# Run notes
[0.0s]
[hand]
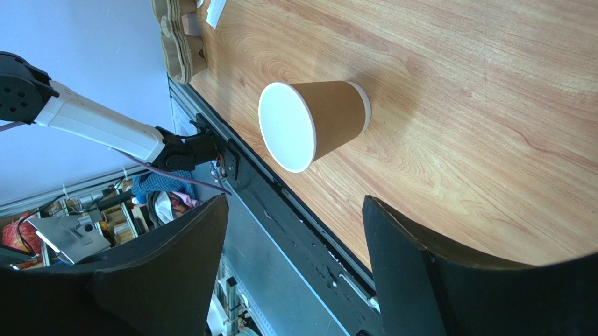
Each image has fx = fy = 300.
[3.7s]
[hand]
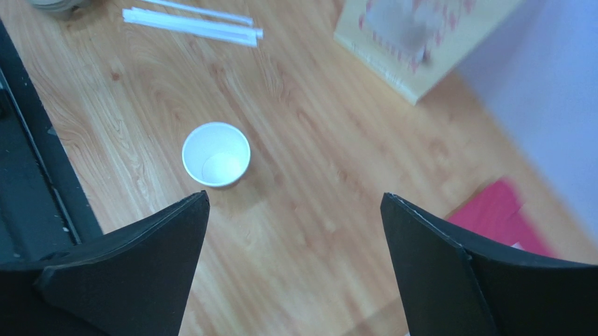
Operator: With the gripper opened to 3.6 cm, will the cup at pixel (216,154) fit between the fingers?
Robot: no
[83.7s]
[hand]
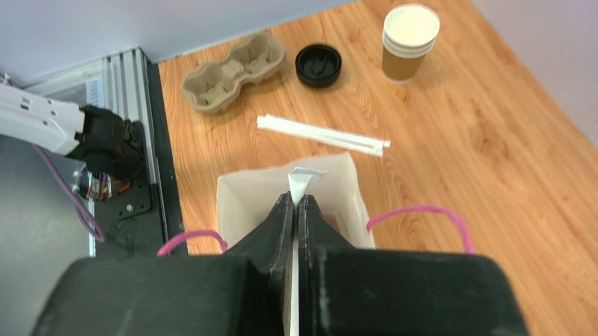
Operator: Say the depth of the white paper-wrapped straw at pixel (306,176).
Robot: 13.4 cm
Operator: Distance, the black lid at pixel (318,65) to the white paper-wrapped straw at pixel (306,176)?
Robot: 51.5 cm
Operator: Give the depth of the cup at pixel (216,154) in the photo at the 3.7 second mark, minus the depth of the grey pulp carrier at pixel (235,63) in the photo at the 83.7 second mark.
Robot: -16.4 cm
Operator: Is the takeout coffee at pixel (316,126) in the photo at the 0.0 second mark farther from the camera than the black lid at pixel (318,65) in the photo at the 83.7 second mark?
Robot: no
